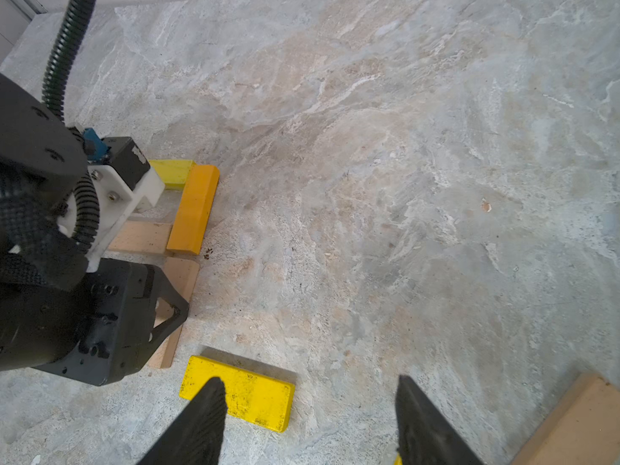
(1) On which side, left or right, of the fingers is the yellow bar seen at (172, 169)?
Solution: left
(2) The yellow block seen at (257, 395): how do the jaws need to move on all three axes to get there? Use inches. Roughly is fine. Leave out the unit. Count left and down and forward as positive.
Solution: (2, 5, 3)
(3) How much farther forward along the gripper's axis is the yellow bar seen at (172, 169) than the fingertips? Use inches. Roughly is fine. Leave out the unit.
Solution: 10
